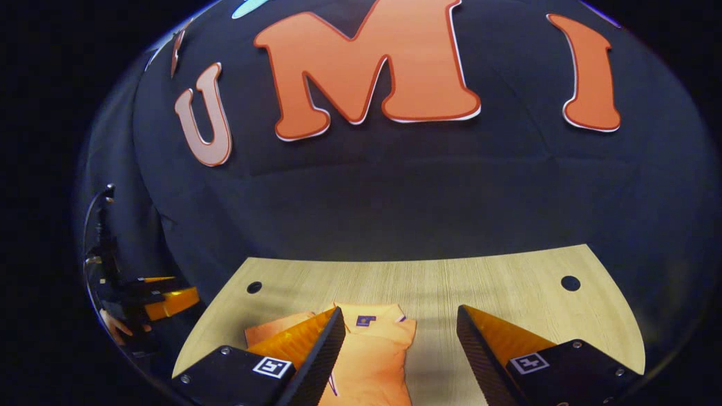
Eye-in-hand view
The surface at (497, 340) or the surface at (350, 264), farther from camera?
the surface at (350, 264)
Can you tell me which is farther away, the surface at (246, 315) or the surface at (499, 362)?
the surface at (246, 315)
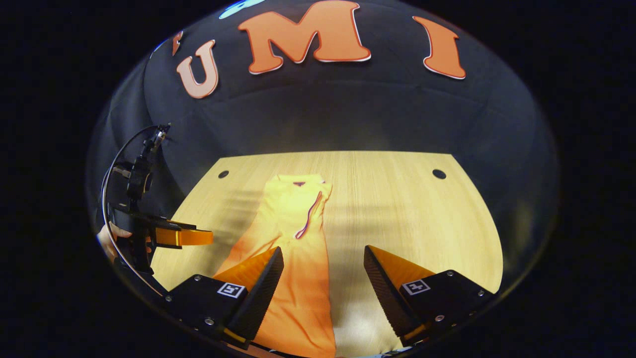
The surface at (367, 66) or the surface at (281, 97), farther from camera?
the surface at (281, 97)
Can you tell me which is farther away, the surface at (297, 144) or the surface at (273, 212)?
the surface at (297, 144)
